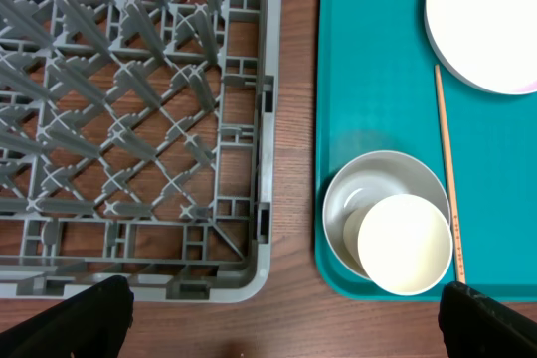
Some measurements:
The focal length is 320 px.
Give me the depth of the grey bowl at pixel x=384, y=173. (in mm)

About 324 mm

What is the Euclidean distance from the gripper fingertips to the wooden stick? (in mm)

About 351 mm

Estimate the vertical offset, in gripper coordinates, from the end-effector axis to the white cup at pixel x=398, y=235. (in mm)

75 mm down

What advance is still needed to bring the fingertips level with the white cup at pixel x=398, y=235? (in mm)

About 134 mm

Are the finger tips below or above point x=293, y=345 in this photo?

Above

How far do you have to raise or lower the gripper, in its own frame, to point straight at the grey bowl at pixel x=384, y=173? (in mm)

65 mm down

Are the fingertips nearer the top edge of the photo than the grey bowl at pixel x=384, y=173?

No

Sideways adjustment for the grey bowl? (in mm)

97 mm to the right

